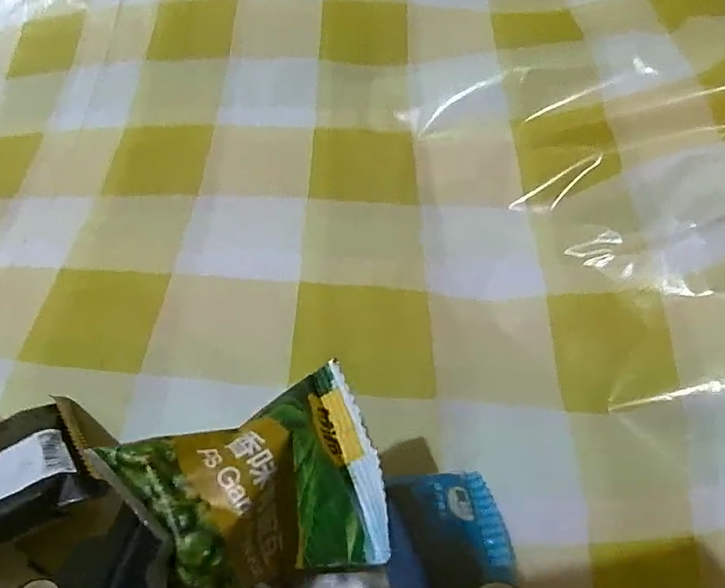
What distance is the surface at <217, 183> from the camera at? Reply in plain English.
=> Seen from the camera, the surface at <217, 183> lies at a depth of 259mm.
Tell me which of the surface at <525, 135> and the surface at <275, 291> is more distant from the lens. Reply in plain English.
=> Between the surface at <525, 135> and the surface at <275, 291>, the greater distance from the camera belongs to the surface at <525, 135>.
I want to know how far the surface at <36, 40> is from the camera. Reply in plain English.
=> The distance from the camera to the surface at <36, 40> is 294mm.
